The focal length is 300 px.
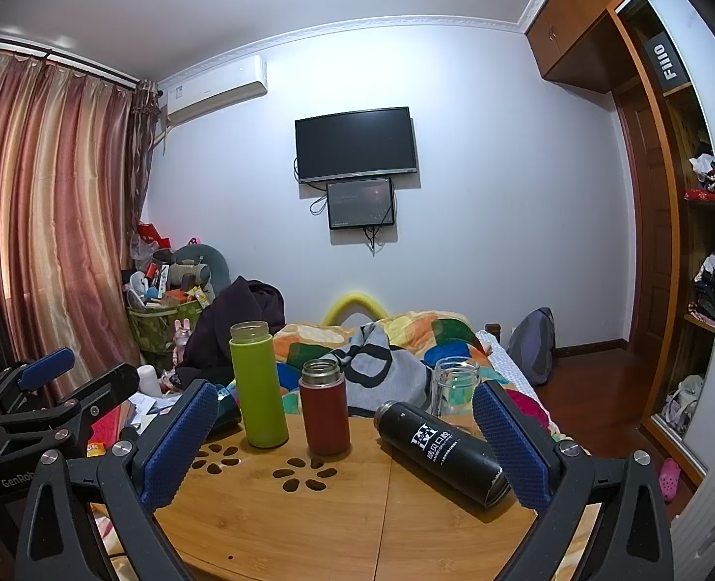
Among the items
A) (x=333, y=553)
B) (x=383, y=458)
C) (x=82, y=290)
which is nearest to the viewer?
(x=333, y=553)

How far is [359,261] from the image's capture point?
6.363 ft

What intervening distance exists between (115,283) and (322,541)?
220.0 centimetres

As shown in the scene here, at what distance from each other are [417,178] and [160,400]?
5.878 feet

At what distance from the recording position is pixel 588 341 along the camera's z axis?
1822 mm

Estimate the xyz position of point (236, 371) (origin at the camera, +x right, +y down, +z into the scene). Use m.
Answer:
(-0.165, 0.111, 0.383)

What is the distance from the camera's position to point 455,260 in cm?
185.9

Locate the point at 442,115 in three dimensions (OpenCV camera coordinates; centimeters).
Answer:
(56.3, -114.1, 169.0)

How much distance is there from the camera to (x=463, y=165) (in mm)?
1740

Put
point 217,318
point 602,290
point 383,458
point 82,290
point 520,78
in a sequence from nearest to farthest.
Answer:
point 383,458, point 217,318, point 82,290, point 520,78, point 602,290

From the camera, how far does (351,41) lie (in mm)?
1638

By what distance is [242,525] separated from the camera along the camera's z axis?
0.754 ft

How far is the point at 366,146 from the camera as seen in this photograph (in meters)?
1.735

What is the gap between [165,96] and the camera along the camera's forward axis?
1.844 metres

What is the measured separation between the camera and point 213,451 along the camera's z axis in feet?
1.199

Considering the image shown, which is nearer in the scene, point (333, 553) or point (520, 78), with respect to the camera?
point (333, 553)

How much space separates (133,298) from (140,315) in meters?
0.164

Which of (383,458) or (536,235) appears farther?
(536,235)

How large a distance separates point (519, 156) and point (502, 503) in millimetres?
2038

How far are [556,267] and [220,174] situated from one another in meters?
2.468

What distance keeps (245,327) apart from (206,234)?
1.956 metres

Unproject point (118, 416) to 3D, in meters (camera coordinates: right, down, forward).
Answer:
(-0.732, 0.384, 0.656)
